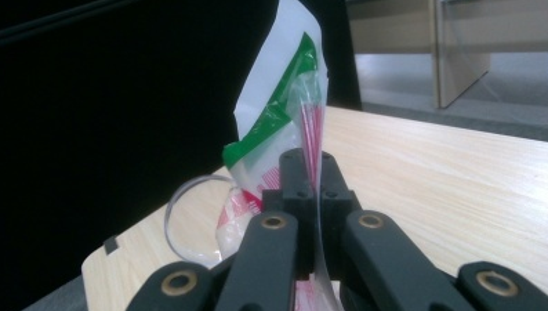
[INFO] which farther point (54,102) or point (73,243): point (73,243)
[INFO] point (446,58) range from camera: 151.4 centimetres
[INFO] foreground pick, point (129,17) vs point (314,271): point (314,271)
